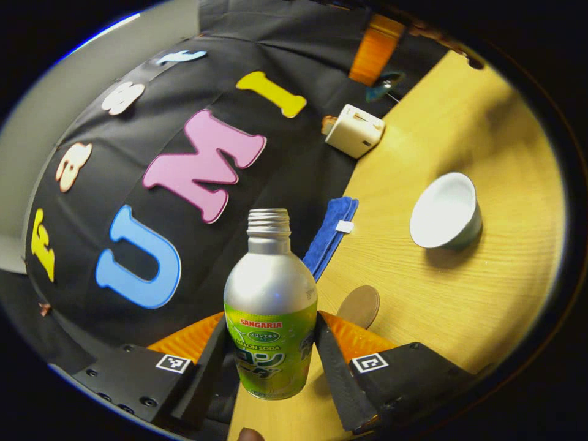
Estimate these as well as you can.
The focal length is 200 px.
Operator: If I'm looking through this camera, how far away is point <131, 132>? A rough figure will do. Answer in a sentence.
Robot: Seen from the camera, point <131, 132> lies at a depth of 19in.
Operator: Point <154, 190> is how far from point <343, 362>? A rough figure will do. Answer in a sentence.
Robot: Going straight from point <343, 362> to point <154, 190> covers 26in.
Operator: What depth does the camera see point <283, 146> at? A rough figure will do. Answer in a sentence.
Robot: The distance between the lens and point <283, 146> is 27in.
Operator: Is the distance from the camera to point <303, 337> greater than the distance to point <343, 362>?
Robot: Yes
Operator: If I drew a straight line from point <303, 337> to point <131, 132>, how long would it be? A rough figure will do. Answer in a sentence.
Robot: Going straight from point <303, 337> to point <131, 132> covers 34in.
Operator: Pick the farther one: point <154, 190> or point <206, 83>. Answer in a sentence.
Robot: Out of point <154, 190> and point <206, 83>, the one further from the camera is point <206, 83>.
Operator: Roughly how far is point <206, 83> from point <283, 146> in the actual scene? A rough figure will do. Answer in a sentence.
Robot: The direct distance between point <206, 83> and point <283, 146> works out to 20in.
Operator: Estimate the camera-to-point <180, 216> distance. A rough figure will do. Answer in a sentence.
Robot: In this image, the depth of point <180, 216> is roughly 21in.
